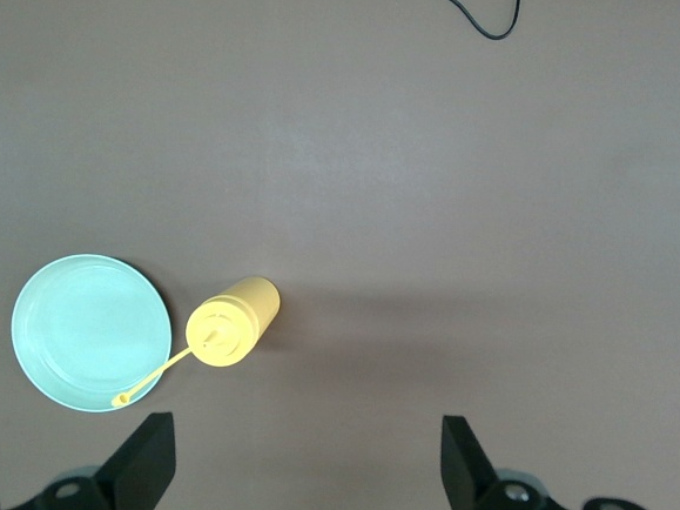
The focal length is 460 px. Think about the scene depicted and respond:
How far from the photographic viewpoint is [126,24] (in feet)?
1.805

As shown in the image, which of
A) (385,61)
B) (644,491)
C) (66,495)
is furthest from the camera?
(644,491)

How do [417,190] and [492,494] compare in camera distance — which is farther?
[417,190]

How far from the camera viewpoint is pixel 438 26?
543 millimetres

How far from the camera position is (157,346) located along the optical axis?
0.572 m

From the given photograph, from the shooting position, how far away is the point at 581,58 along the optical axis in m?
0.543

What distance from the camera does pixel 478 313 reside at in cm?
56.9

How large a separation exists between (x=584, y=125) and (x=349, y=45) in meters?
0.301

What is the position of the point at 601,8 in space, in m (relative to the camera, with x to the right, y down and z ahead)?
(0.312, -0.293, 0.538)

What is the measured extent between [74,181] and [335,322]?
37.1 cm

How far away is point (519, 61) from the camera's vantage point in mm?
545

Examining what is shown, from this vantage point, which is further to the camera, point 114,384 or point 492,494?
point 114,384

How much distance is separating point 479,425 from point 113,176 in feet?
1.842

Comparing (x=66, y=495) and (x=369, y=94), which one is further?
(x=369, y=94)

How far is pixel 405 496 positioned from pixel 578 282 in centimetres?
35.5

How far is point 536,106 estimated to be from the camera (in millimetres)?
548

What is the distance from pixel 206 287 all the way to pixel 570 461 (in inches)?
20.55

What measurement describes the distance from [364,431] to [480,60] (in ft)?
1.589

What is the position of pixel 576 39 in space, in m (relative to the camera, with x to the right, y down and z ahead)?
(0.283, -0.258, 0.542)

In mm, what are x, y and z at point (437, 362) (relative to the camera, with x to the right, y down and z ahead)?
(124, 137, 575)

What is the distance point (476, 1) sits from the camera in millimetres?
540

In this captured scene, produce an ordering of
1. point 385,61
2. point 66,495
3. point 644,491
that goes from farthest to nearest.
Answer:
point 644,491 → point 385,61 → point 66,495

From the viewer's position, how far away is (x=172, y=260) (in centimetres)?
57.2
